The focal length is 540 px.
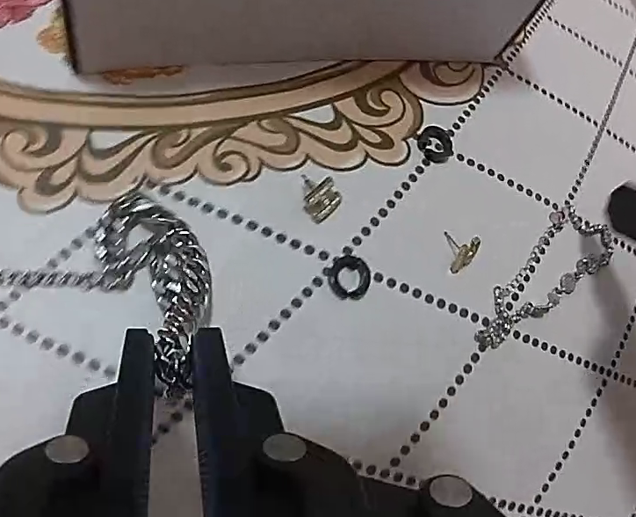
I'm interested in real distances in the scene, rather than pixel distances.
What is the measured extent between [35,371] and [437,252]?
0.130 metres

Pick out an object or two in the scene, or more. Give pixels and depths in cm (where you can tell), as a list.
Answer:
- small gold earring (461, 254): 18.3 cm
- black ring (350, 275)
- thin silver chain (545, 280)
- thick silver curb chain (164, 265)

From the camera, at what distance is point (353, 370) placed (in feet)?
0.522

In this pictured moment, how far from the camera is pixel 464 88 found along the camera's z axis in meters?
0.208

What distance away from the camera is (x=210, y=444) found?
0.084 meters

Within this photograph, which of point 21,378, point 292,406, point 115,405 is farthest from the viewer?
point 292,406

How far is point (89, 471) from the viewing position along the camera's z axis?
0.239 ft

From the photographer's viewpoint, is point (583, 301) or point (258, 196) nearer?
point (258, 196)

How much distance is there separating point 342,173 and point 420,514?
121mm

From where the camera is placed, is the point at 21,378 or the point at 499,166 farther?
the point at 499,166

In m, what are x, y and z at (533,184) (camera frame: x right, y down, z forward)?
(0.088, -0.027, 0.204)

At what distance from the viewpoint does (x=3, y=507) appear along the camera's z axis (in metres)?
0.060

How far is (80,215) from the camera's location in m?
0.147

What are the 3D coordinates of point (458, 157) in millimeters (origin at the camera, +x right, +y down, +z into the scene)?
(54, -36, 195)

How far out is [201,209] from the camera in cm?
15.9

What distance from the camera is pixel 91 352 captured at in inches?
5.40

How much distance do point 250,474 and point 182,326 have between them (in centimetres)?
6.8

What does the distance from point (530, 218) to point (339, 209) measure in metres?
0.080
